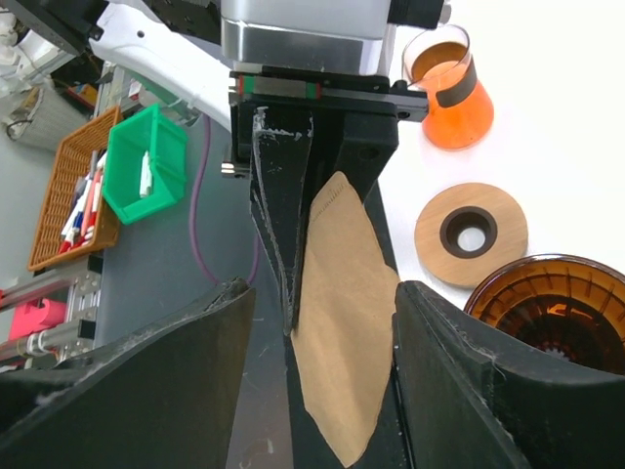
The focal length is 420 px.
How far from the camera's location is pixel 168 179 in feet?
2.333

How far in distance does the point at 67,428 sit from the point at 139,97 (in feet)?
3.025

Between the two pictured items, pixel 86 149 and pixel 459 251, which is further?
pixel 86 149

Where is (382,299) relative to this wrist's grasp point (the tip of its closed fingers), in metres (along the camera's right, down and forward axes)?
(0.023, 0.008, 0.016)

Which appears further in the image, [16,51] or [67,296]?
[16,51]

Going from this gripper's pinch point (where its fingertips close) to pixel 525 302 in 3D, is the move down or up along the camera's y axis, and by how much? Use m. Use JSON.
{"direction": "down", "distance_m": 0.026}

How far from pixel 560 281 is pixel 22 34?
1.473 m

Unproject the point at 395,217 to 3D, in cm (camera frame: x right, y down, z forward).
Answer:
(10.6, -2.2, 53.2)

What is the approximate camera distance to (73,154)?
91.7 centimetres

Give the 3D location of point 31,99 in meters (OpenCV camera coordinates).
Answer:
(-1.545, -0.746, 2.363)

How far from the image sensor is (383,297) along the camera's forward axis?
0.541ft

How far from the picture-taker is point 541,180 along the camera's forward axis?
45.8 centimetres

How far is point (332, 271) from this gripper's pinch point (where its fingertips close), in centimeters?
2.7

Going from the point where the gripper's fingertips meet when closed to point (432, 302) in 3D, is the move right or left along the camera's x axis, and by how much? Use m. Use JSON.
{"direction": "right", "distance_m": 0.028}

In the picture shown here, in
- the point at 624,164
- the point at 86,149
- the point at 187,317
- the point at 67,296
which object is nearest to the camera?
the point at 187,317

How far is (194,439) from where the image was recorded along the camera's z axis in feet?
0.295

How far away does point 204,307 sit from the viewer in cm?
11.0

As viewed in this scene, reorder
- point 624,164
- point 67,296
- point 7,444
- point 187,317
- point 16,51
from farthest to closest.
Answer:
point 16,51
point 67,296
point 624,164
point 187,317
point 7,444

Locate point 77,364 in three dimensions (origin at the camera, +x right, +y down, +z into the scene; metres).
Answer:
(-0.039, 0.022, 0.071)

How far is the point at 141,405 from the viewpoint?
2.51 inches

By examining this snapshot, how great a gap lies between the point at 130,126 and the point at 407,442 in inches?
26.59

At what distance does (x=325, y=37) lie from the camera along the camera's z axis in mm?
105

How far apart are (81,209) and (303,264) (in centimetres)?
77.2

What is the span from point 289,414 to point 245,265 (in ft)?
0.719

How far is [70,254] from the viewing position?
0.771 metres

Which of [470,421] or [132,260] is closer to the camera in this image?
[470,421]

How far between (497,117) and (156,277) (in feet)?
1.861
